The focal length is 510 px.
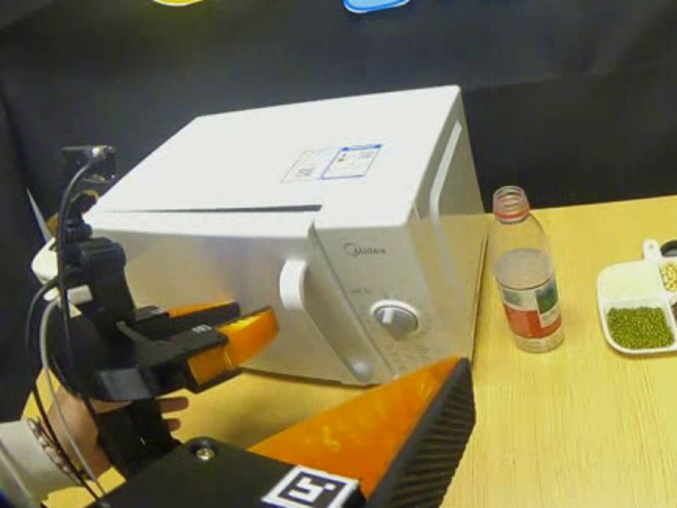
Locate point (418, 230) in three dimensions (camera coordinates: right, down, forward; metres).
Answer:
(0.065, -0.022, 0.400)

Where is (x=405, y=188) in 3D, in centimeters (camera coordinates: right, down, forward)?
(5.6, -6.2, 41.2)

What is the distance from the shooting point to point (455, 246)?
52.0 centimetres

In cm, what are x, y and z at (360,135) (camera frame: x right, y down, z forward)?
(2.0, -14.2, 53.1)

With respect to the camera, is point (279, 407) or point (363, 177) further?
point (279, 407)

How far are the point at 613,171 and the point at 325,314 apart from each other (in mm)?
568

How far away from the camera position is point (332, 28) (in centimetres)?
72.6

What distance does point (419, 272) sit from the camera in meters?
0.408

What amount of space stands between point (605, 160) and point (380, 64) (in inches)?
16.21

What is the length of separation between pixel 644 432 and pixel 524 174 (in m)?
0.532

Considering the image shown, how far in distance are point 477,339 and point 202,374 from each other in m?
0.329

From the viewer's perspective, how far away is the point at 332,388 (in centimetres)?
56.8

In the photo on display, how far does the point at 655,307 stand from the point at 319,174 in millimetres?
401

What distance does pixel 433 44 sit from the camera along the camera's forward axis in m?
0.692

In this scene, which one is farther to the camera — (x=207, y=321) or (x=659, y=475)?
(x=207, y=321)

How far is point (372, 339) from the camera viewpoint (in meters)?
0.489

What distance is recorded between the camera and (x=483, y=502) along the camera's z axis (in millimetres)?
399

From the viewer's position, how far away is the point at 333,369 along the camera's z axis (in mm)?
533

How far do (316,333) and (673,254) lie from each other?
46.0cm

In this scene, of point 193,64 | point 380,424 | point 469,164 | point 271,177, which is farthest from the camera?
point 193,64

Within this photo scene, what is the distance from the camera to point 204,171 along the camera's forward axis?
558 millimetres

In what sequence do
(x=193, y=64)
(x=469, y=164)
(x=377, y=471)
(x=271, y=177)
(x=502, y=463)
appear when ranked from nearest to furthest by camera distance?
(x=377, y=471)
(x=502, y=463)
(x=271, y=177)
(x=469, y=164)
(x=193, y=64)

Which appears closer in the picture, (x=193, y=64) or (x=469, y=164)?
(x=469, y=164)
